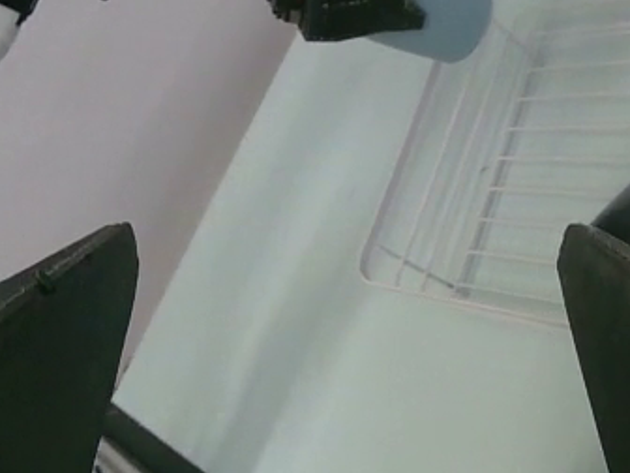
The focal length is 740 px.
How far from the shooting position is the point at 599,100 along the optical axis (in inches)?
23.92

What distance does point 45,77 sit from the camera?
84.8cm

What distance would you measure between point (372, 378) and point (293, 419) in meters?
0.098

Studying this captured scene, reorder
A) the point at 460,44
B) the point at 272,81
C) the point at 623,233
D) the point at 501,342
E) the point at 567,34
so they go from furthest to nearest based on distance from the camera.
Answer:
1. the point at 272,81
2. the point at 567,34
3. the point at 501,342
4. the point at 460,44
5. the point at 623,233

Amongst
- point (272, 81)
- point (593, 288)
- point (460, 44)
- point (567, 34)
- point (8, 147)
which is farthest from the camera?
point (272, 81)

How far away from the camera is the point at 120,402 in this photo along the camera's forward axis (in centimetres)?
93.9

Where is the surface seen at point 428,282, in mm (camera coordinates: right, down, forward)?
(103, 41, 667)

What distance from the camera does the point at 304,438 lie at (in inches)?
27.38

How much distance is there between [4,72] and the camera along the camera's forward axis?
82.0 cm

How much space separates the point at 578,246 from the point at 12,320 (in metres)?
0.099

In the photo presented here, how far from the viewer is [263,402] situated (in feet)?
2.483

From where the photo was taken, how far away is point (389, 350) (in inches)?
26.21

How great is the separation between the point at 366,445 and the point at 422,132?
0.311 m

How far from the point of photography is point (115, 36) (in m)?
0.890

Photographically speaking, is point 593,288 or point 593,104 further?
point 593,104

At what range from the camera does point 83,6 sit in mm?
859

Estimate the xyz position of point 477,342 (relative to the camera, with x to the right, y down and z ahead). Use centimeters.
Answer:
(13.2, 8.5, 60.1)

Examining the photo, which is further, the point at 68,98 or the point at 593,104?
the point at 68,98

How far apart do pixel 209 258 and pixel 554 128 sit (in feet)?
1.561

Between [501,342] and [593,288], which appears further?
[501,342]

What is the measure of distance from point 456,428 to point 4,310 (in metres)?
0.526

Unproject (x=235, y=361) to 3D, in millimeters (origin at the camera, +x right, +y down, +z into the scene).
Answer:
(-85, 132, 814)

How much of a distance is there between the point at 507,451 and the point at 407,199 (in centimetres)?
26.9
